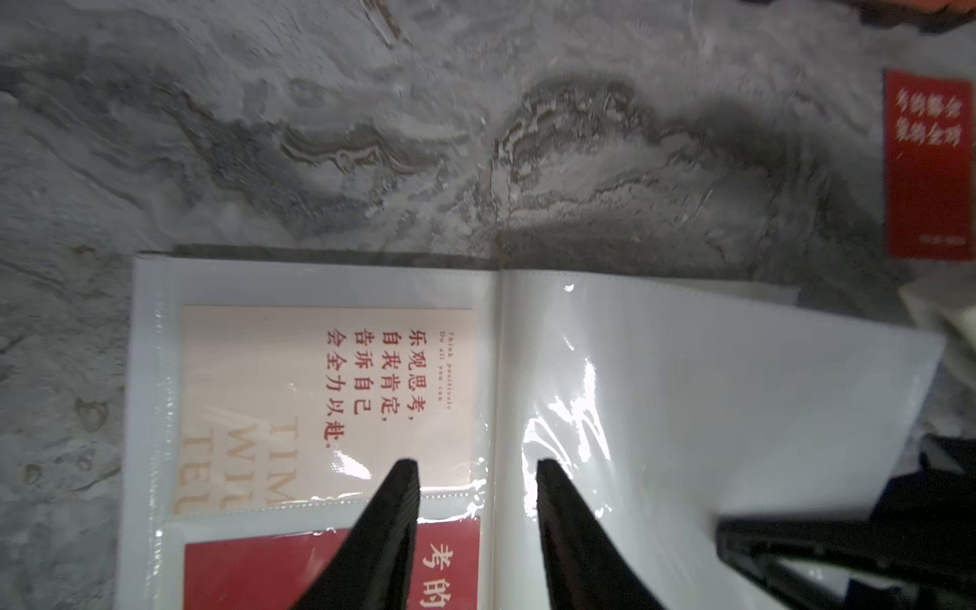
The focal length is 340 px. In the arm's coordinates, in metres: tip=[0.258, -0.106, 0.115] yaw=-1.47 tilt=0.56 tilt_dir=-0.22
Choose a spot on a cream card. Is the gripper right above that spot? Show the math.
Cream card: at (320, 392)
Where the gripper would land: (447, 396)
Offset right in the picture ≈ -0.066 m
Offset up in the picture ≈ 0.005 m
Picture right, in the arm's axes = (cos(yaw), sin(yaw)) = (cos(-1.47), sin(-1.47)) = (0.101, -0.995)
Picture up, in the arm's axes = (-sin(yaw), cos(yaw)) = (0.995, 0.101)
Move = offset right * picture right + offset up * picture up = -0.066 * (0.101, -0.995) + 0.005 * (0.995, 0.101) = (-0.002, 0.066) m
New position = tip + move = (0.258, -0.106) + (-0.002, 0.066) = (0.256, -0.040) m
Distance to move = sqrt((-0.002)^2 + 0.066^2) = 0.066 m
Lined up (within 0.02 m)? 0.066 >= 0.02, so no
